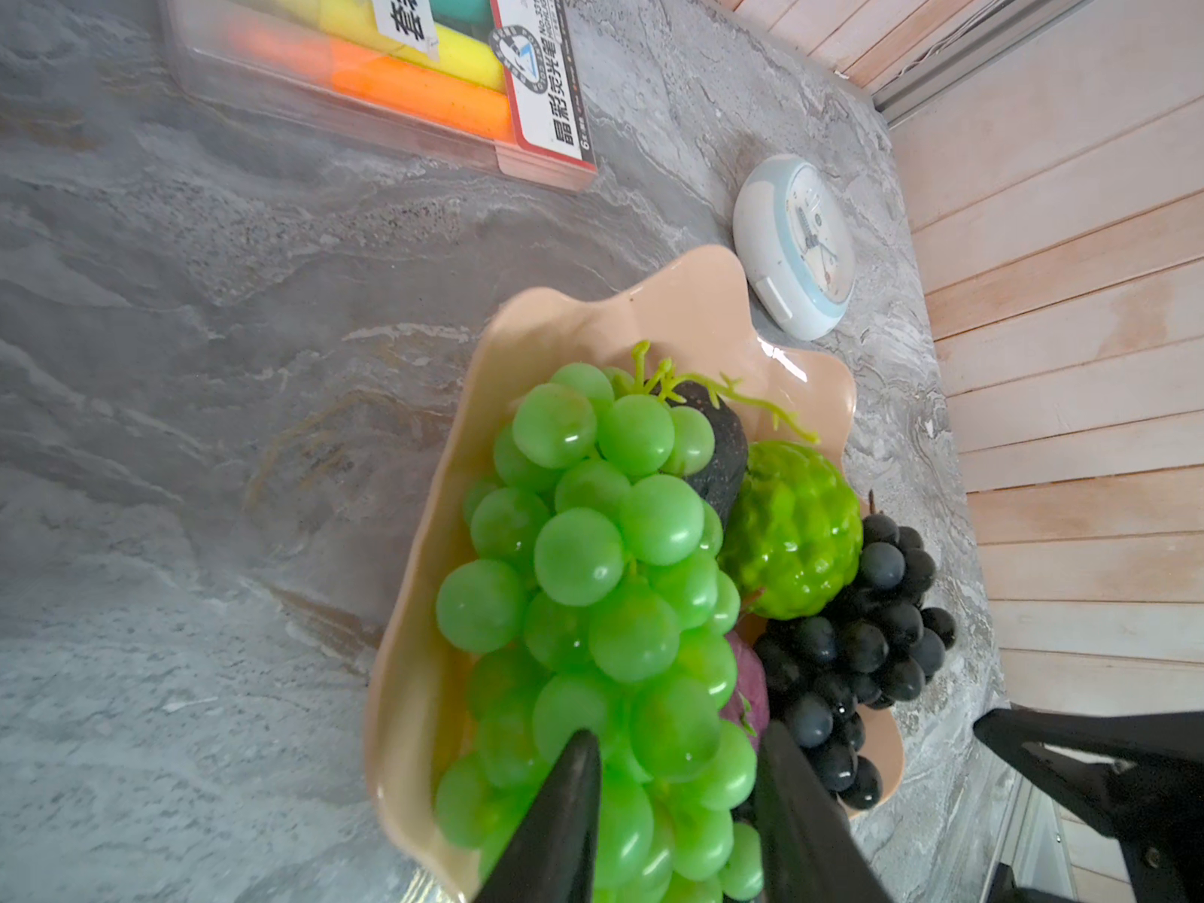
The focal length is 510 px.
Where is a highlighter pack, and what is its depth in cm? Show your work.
Position in the image: (448, 80)
Opposite edges: (197, 95), (579, 95)
Size in pixels = 579 - 197 = 382 px
Physical size ≈ 13.0 cm
Depth = focal length * physical size / size in pixels = 510 * 13.0 / 382 = 17.4 cm
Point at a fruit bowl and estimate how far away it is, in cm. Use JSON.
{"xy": [684, 308], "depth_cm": 19.8}
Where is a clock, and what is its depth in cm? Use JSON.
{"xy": [789, 227], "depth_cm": 29.9}
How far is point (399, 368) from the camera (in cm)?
17.4
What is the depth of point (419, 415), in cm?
17.6
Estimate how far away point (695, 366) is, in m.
0.218
